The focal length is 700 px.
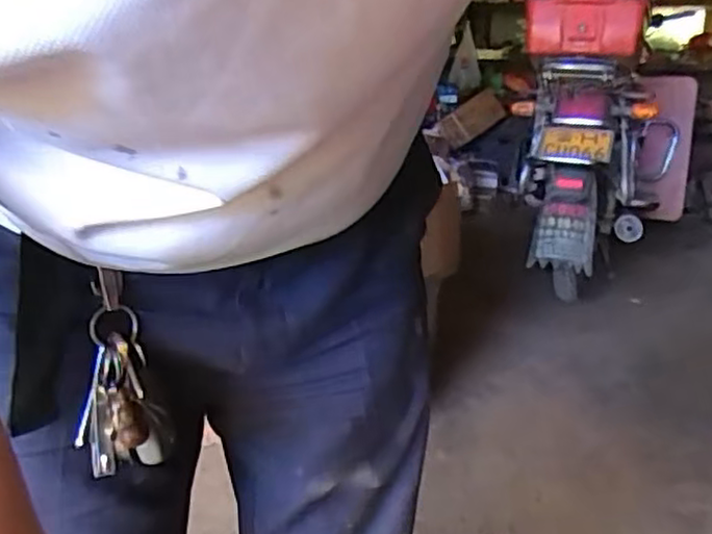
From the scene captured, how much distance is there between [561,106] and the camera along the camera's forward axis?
232.2 centimetres

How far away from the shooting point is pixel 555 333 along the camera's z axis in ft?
7.95

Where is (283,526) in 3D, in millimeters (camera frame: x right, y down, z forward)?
(-66, 237, 649)

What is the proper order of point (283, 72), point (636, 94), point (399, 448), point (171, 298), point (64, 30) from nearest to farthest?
point (64, 30), point (283, 72), point (171, 298), point (399, 448), point (636, 94)

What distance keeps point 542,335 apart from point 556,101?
2.627 feet

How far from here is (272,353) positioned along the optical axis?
527 mm

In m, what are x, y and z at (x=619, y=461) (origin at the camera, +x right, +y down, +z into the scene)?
(0.656, 0.483, 1.731)

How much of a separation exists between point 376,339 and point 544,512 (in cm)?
113.9

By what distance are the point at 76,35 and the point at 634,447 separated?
186.6 centimetres

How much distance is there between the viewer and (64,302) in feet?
1.53

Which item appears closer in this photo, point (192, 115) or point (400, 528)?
point (192, 115)

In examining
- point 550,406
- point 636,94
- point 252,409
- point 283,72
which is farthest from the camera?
point 636,94

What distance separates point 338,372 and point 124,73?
1.336 feet

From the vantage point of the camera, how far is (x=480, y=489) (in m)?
1.62

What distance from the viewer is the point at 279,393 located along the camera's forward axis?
58.2 cm

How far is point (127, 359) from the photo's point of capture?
1.590ft

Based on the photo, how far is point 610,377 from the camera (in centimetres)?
216.1

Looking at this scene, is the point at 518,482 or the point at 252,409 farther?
the point at 518,482

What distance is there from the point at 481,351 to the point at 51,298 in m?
2.04

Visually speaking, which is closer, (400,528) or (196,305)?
(196,305)

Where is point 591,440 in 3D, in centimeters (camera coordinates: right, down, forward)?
(62.7, 46.2, 185.4)

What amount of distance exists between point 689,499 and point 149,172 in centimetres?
158.5

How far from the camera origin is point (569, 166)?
2.33 meters
